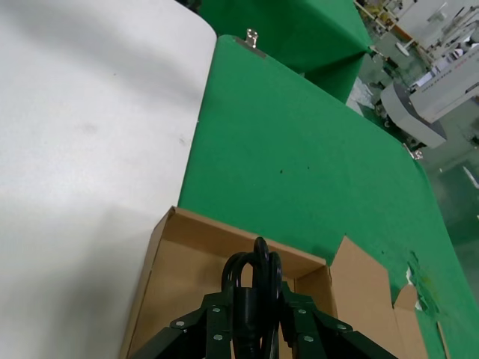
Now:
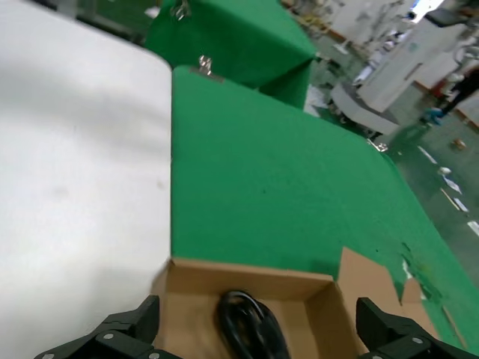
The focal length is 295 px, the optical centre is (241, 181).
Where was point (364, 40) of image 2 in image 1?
[431, 43]
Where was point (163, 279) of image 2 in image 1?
[162, 224]
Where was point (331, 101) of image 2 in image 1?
[379, 101]
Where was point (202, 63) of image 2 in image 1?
[249, 36]
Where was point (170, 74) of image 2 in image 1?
[215, 41]
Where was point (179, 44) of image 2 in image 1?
[232, 15]
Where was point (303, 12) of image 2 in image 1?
[371, 3]
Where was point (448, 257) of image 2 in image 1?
[459, 278]
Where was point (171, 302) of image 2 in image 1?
[168, 247]
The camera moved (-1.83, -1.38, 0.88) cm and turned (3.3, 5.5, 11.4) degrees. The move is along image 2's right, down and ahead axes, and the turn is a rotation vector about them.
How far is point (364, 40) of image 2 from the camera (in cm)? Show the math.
Same point in image 1: (431, 43)
Lens distortion: small
Corrected for the turn = (431, 43) rotated by (-3.3, -5.5, -11.4) degrees = (363, 40)
Disparity in x = 363 - 364 = -1 px, too small to triangulate
Estimated depth ≈ 602.5 cm
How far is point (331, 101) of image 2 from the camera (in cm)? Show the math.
Same point in image 1: (379, 101)
Lens distortion: small
Corrected for the turn = (379, 101) rotated by (-3.3, -5.5, -11.4) degrees = (329, 100)
Disparity in x = 329 - 331 = -2 px, too small to triangulate
Estimated depth ≈ 317.7 cm
